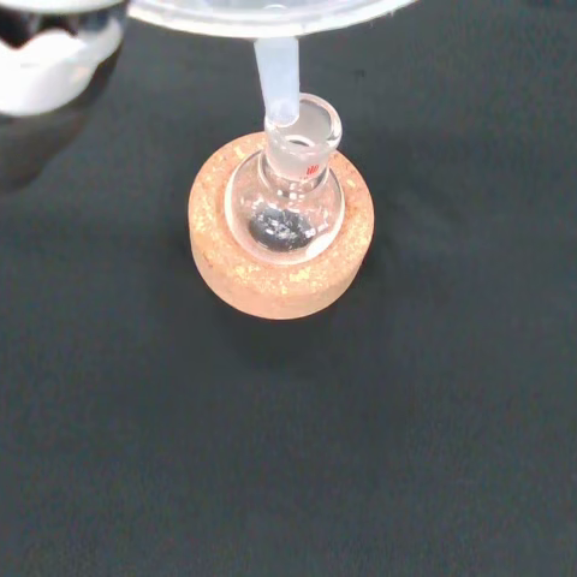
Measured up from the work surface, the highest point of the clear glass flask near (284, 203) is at 0.087m.
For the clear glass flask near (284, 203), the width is 0.043m.
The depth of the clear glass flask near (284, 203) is 0.285m.
